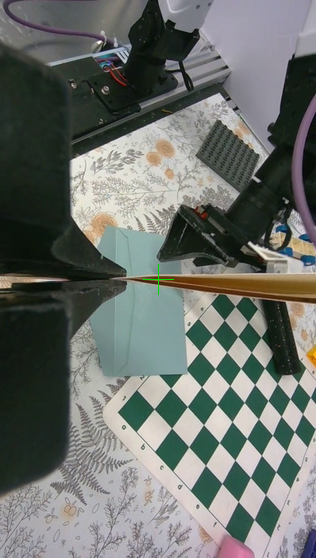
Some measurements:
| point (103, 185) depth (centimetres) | 45.1 |
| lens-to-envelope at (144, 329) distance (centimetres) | 41.4 |
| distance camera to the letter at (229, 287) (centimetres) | 9.5 |
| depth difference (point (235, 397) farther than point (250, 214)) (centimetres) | 10.7 |
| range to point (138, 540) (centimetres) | 33.5 |
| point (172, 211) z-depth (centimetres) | 49.9 |
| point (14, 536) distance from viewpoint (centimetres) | 28.9 |
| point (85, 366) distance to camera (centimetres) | 36.5 |
